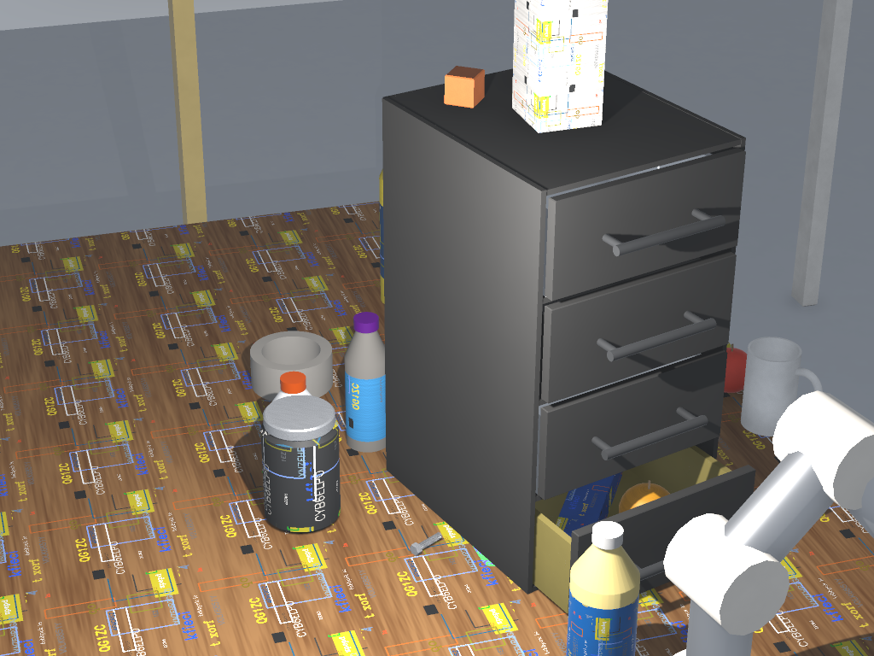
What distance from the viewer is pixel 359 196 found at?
5028 millimetres

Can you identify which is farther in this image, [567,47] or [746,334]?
[746,334]

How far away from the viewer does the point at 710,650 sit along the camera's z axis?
5.538 ft

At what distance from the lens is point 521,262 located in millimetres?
1755

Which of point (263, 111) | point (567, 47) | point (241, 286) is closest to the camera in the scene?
point (567, 47)

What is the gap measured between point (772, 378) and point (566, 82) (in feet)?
1.801

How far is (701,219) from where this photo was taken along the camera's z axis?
1.790 meters

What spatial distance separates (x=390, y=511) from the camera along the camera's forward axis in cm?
205.3

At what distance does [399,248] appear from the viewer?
1.961m

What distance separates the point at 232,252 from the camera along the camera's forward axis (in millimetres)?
2661

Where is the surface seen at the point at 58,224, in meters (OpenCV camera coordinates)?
(-1.033, -0.283, 4.857)

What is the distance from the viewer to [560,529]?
1856mm

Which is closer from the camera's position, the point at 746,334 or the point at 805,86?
the point at 746,334

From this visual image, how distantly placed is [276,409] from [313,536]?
15.1cm

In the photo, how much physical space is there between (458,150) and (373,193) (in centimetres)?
326.0

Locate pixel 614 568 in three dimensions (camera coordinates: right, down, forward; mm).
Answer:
(172, 232, 1716)

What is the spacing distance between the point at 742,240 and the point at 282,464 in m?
3.012
